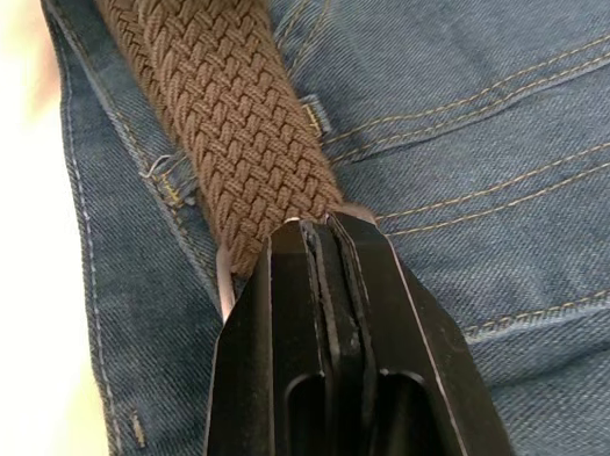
Out of the waistband located at (120, 163) and point (533, 440), closest to the camera is point (533, 440).
Between point (314, 101) and point (217, 139), the lens is nearest to point (217, 139).
The camera sees point (332, 30) at a depth of 6 inches.
The camera is separated from point (87, 214) by 6 inches.
